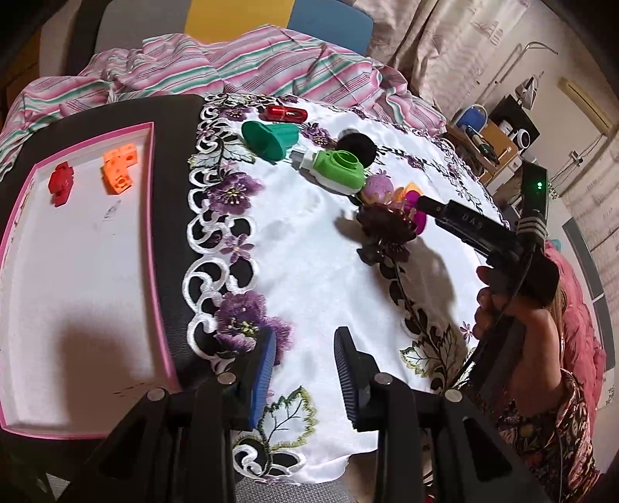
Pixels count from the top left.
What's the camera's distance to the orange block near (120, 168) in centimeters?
About 16.5cm

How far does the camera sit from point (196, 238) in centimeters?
About 18.9cm

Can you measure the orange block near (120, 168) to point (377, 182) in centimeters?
About 29.9cm

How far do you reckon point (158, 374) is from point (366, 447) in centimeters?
About 16.7cm

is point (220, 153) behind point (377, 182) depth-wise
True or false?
False

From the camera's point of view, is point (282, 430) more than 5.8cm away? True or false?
True

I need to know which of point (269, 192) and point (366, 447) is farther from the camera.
Point (269, 192)

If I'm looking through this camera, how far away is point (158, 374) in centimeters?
About 12.5cm

